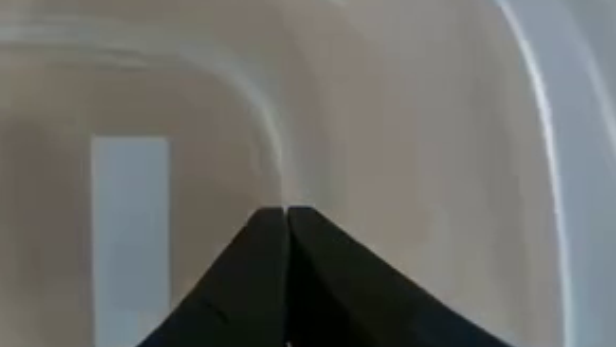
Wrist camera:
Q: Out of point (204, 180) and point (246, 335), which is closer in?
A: point (246, 335)
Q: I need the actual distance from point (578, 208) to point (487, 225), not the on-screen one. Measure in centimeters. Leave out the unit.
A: 1.6
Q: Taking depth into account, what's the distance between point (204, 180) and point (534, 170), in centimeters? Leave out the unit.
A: 6.0
